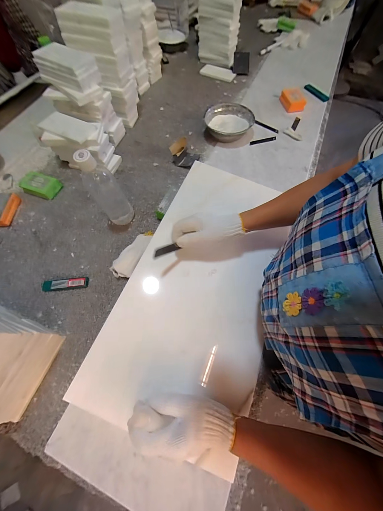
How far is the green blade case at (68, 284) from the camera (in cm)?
44.3
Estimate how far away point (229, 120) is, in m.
0.61
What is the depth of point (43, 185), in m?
0.54
